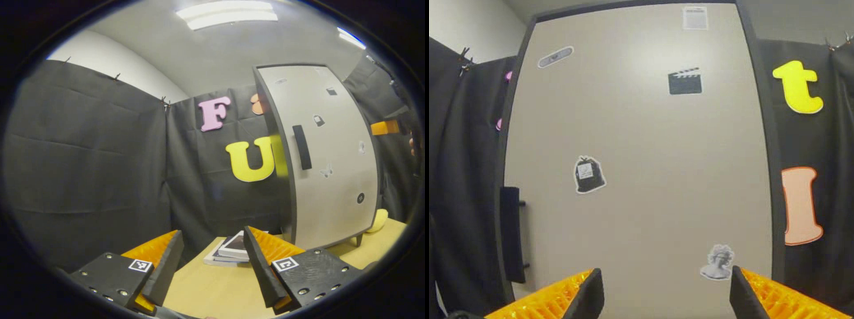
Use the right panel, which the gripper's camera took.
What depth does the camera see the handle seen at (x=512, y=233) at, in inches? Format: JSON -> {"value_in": 12.1}
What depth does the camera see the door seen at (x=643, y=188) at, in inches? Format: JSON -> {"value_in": 12.5}
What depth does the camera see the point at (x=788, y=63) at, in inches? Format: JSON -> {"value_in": 40.1}
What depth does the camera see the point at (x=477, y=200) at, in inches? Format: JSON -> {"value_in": 37.3}
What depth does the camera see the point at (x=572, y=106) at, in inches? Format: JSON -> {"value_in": 14.3}
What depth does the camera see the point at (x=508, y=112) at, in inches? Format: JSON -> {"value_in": 15.2}
